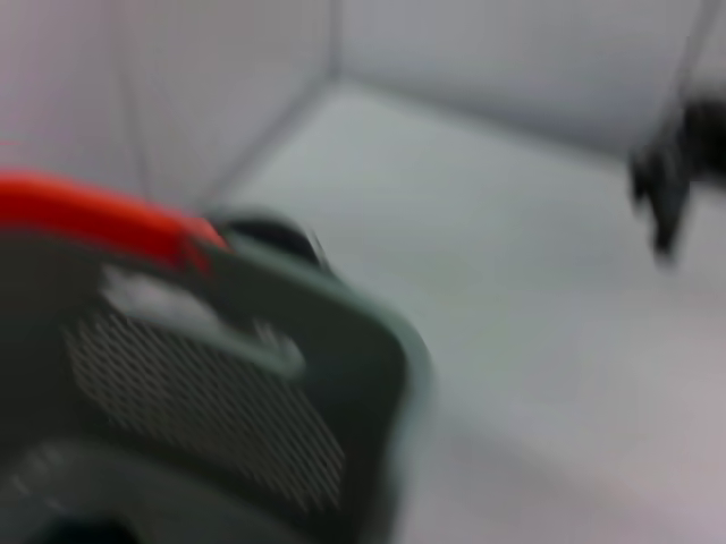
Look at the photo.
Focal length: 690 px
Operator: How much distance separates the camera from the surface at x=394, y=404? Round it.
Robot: 11 inches.
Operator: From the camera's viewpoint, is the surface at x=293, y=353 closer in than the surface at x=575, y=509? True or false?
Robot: True.
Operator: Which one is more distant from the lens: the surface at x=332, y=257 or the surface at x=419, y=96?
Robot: The surface at x=419, y=96.
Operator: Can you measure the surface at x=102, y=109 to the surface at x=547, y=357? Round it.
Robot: 15 inches.
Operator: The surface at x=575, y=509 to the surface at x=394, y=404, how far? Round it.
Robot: 9 inches.
